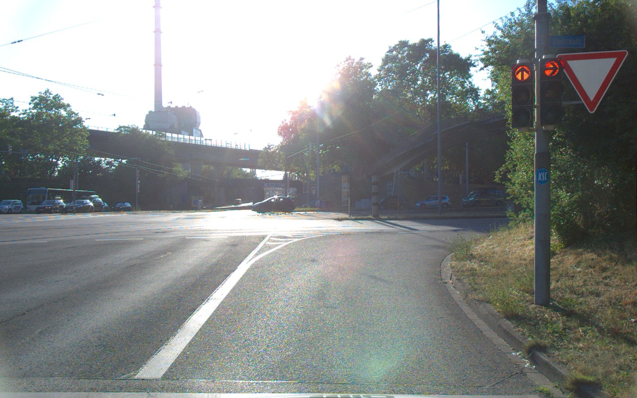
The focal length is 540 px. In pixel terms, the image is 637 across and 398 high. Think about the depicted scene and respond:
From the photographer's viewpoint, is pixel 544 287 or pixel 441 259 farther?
pixel 441 259

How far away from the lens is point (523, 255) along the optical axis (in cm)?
1094

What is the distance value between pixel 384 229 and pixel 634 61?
16.0 metres

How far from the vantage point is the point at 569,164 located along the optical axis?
1027 cm

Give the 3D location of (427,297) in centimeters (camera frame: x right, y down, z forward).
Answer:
(159, 149, 826)

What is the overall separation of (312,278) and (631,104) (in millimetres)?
6050

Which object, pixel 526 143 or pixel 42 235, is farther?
pixel 42 235

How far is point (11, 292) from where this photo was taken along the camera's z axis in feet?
27.9

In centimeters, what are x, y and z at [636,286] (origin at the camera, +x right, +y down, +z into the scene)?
(416, 115, 713)

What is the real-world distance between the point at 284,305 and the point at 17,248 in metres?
11.4

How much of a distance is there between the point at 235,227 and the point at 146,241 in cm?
714

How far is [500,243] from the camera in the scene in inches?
567

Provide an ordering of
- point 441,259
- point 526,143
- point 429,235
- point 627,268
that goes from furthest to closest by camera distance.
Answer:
point 429,235 → point 441,259 → point 526,143 → point 627,268

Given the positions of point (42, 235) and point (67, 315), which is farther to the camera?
point (42, 235)

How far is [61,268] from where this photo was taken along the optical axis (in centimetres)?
1122

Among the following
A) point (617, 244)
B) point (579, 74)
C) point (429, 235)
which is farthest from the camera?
point (429, 235)

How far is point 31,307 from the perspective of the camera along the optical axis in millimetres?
7257

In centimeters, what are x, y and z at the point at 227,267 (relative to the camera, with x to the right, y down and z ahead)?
(-203, 145, 1136)

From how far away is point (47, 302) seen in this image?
7671mm

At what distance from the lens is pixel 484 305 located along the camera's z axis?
23.5 feet

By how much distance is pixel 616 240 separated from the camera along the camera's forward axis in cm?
955

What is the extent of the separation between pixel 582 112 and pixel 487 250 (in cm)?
412

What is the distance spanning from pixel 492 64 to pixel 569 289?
16.3 ft
